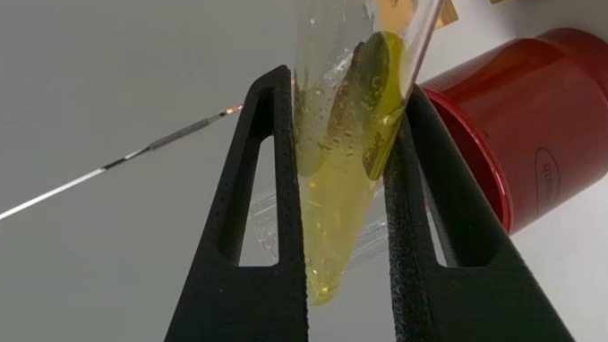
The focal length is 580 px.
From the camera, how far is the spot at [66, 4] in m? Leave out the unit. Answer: 0.380
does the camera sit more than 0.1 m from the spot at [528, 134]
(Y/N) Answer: Y
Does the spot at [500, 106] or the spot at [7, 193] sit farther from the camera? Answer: spot at [7, 193]
